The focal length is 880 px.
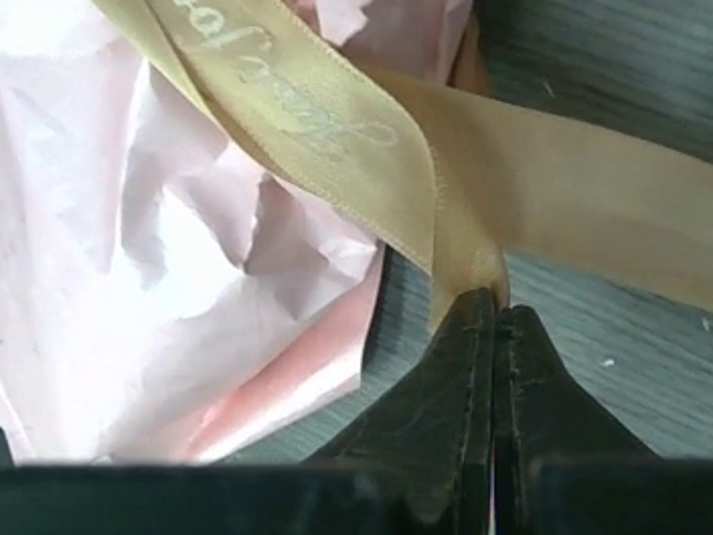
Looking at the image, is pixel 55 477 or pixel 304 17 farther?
pixel 304 17

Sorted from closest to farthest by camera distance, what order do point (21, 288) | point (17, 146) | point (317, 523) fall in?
point (317, 523) < point (17, 146) < point (21, 288)

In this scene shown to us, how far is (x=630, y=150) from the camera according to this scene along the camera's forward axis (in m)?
0.156

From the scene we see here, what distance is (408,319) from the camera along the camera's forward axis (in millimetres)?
209

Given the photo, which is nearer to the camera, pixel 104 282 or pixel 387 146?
pixel 387 146

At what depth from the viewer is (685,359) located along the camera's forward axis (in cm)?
17.1

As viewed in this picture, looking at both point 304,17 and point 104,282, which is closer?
point 304,17

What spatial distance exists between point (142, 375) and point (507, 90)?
0.310 ft

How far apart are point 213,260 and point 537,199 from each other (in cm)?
6.1

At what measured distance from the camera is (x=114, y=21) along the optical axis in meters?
0.150

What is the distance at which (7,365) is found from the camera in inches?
8.68

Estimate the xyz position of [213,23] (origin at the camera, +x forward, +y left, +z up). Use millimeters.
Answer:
(145, 22, 39)

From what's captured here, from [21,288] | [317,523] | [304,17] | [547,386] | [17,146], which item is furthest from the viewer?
[21,288]

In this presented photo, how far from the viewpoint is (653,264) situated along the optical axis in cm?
16.1

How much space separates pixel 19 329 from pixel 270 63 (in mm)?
99

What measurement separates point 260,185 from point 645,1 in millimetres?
80

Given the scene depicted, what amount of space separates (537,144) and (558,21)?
1.08 inches

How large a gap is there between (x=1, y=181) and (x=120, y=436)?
0.195 feet

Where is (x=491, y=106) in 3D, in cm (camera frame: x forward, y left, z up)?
(16.1, -2.5, 3.0)

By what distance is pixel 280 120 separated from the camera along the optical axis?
150 millimetres

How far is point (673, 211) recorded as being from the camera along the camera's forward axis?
6.09 inches

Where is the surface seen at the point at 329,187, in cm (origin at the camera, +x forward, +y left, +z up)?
(15.6, 0.4, 1.4)

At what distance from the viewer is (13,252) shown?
0.659ft
